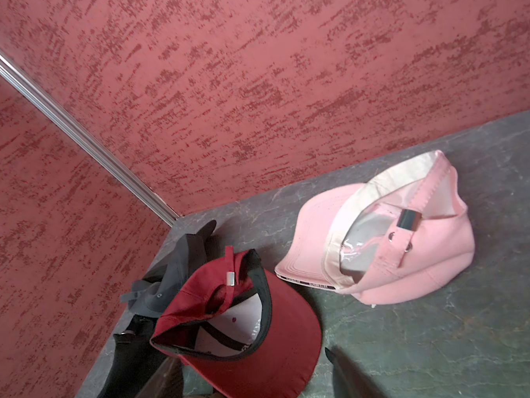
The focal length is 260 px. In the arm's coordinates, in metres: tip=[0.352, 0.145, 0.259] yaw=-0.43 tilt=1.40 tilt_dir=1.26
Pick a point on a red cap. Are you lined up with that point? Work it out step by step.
Red cap: pixel (250, 351)
Spot straight below the gripper: below the image
Offset right in the image ≈ -0.153 m
Offset up in the image ≈ 0.140 m
Image right, in the arm's axes = (cos(yaw), sin(yaw)) = (cos(-0.43), sin(-0.43)) = (0.909, -0.417)
Image up, in the arm's axes = (-sin(yaw), cos(yaw)) = (0.417, 0.909)
Move = offset right × image right + offset up × image up = -0.153 × (0.909, -0.417) + 0.140 × (0.417, 0.909) = (-0.081, 0.191) m
Target = tip + move = (0.352, 0.145) + (-0.081, 0.191) = (0.271, 0.336) m
Length of the move = √((-0.081)² + 0.191²) = 0.207 m
Lined up (within 0.02 m)? 0.207 ≥ 0.02, so no
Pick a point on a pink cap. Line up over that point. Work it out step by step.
Pink cap: pixel (414, 257)
Spot straight below the gripper: below the image
Offset right in the image ≈ 0.077 m
Offset up in the image ≈ 0.146 m
Image right, in the arm's axes = (cos(yaw), sin(yaw)) = (cos(-0.43), sin(-0.43)) = (0.909, -0.417)
Image up, in the arm's axes = (-sin(yaw), cos(yaw)) = (0.417, 0.909)
Move = offset right × image right + offset up × image up = 0.077 × (0.909, -0.417) + 0.146 × (0.417, 0.909) = (0.131, 0.101) m
Target = tip + move = (0.352, 0.145) + (0.131, 0.101) = (0.483, 0.246) m
Length of the move = √(0.131² + 0.101²) = 0.165 m
Lined up already (within 0.02 m)? 0.165 ≥ 0.02, so no
